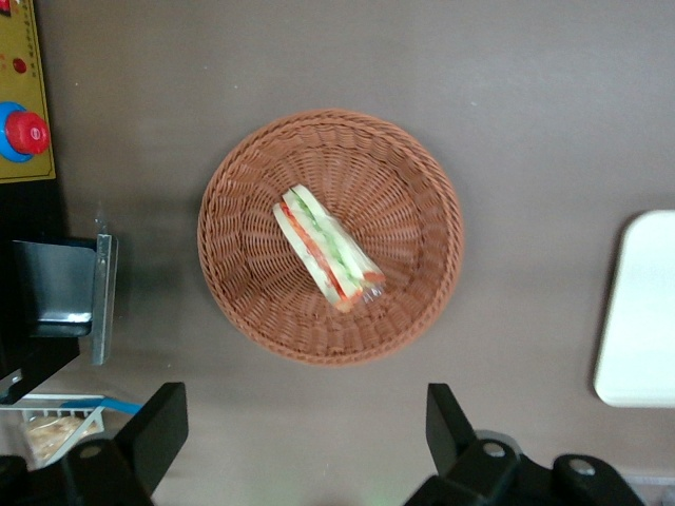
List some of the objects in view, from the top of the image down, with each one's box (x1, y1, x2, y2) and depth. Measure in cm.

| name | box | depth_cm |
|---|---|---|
| brown wicker basket | [198, 110, 463, 366] | 47.0 |
| wrapped sandwich | [273, 186, 385, 312] | 39.3 |
| white plastic tray | [595, 211, 675, 407] | 54.0 |
| metal bracket | [91, 234, 118, 365] | 42.7 |
| white plastic basket | [0, 394, 105, 468] | 57.1 |
| packaged food | [23, 416, 102, 467] | 55.8 |

